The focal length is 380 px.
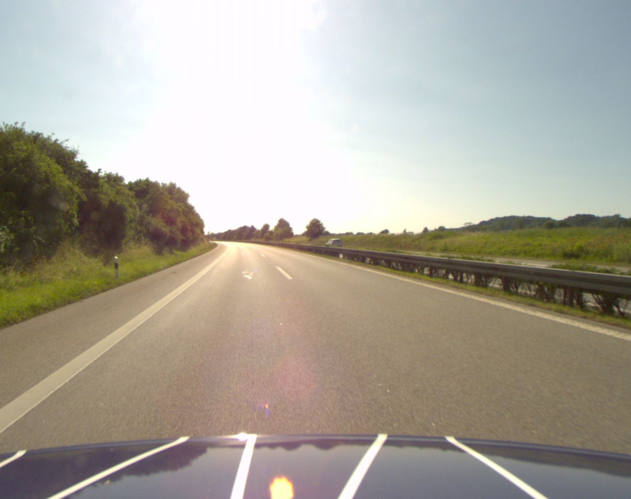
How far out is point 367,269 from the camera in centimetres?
1907

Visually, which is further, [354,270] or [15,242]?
[354,270]

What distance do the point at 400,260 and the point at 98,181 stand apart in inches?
800

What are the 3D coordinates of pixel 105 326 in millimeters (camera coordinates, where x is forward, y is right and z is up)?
(7121, -4237, -1536)

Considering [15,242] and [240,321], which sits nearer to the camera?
[240,321]

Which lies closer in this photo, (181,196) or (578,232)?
(578,232)

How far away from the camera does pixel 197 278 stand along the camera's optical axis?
52.6 feet

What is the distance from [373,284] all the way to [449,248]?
3529 cm

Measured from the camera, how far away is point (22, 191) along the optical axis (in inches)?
616

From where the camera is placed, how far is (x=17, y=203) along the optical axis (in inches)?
624

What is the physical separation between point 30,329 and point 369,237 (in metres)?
72.4

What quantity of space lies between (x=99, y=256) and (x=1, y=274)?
10.1 m

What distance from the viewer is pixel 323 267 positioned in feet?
68.6

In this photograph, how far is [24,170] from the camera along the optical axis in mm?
15040

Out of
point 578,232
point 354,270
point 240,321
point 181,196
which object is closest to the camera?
point 240,321

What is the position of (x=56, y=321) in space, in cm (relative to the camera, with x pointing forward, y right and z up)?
(750, -560, -156)

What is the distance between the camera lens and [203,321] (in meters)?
7.56

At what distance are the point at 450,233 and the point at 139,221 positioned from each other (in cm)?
4097

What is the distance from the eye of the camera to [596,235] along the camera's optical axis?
33.0m

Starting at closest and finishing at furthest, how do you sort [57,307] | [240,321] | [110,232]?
[240,321] < [57,307] < [110,232]

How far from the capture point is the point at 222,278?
52.1 ft

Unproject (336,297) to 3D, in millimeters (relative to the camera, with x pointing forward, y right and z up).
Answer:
(10760, 433, -1296)

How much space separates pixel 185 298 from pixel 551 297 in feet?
29.0
